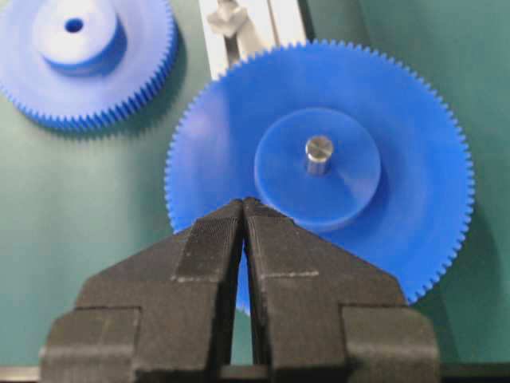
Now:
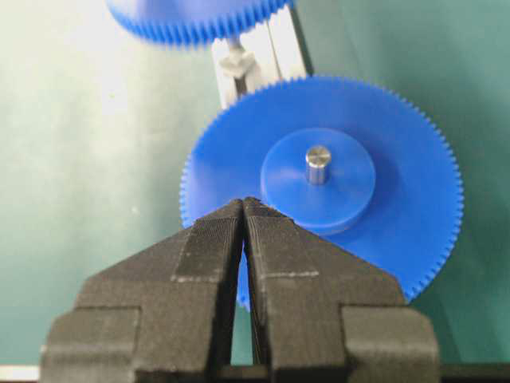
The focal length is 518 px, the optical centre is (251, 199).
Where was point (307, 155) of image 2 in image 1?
[307, 146]
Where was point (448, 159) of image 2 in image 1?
[460, 149]
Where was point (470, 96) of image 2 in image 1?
[483, 66]
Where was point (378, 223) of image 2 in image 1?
[380, 220]
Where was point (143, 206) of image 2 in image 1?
[123, 180]
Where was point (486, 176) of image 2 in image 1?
[494, 158]
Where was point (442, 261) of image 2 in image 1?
[448, 263]
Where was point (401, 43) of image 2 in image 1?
out of view
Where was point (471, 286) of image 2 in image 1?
[471, 278]
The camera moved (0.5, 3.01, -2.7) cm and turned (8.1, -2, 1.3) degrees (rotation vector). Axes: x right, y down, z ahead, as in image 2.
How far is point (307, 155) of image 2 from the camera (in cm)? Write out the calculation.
Match in image 1: (307, 146)
Lens distortion: small
Corrected for the turn = (307, 146) rotated by (-8.1, 2, -1.3) degrees = (325, 218)
Disparity in y = 218 - 155 = 63 px
Pixels from centre = 218 - 199 = 19 px
Depth = (focal length * move down - pixels from centre * move ahead) / disparity = (518 * 3.01 - 19 * (-2.7)) / 63 = (1559.18 - (-51.3)) / 63 = 1610.48 / 63 = 25.6 cm
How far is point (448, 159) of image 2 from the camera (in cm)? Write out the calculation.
Match in image 1: (460, 149)
Lens distortion: small
Corrected for the turn = (460, 149) rotated by (-8.1, 2, -1.3) degrees = (480, 217)
Disparity in y = 217 - 159 = 58 px
Pixels from centre = 217 - 199 = 18 px
Depth = (focal length * move down - pixels from centre * move ahead) / disparity = (518 * 3.01 - 18 * (-2.7)) / 58 = (1559.18 - (-48.6)) / 58 = 1607.78 / 58 = 27.7 cm
